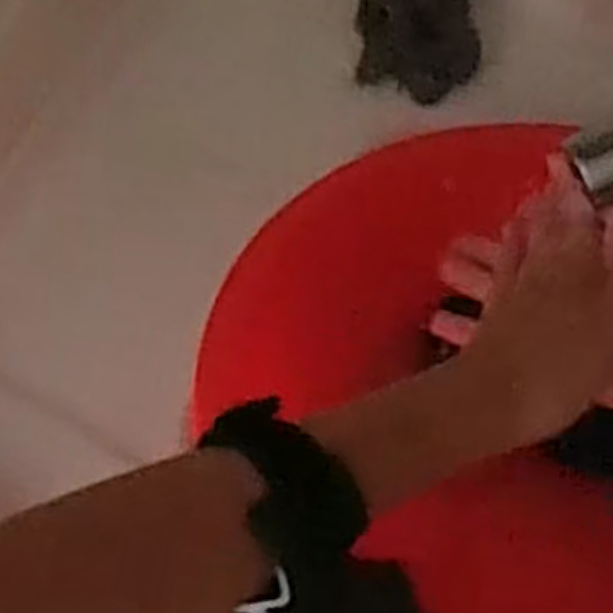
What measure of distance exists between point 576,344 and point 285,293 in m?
0.181

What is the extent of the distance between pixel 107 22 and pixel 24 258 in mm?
141

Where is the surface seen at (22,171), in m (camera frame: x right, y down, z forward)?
(-0.155, -0.074, 0.651)

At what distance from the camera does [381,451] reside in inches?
14.52

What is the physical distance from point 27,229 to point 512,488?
1.020ft

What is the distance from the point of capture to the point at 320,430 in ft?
1.198

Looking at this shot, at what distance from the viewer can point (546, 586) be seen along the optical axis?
53.4cm

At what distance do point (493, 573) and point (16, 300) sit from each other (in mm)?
313

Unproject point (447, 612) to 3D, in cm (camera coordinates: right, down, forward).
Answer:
(7.0, 15.1, 54.8)

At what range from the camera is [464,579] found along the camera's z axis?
1.788 feet

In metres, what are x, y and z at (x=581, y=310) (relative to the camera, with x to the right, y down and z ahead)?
(0.097, 0.001, 0.389)

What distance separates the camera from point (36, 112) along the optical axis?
0.647 meters

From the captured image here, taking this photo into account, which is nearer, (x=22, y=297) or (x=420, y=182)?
(x=420, y=182)

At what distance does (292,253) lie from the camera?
0.545 m

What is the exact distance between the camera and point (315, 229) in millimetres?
551

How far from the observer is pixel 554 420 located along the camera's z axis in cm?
39.0

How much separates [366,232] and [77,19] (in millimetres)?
223

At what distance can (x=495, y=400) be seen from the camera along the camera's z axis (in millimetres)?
385

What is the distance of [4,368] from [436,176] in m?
0.278
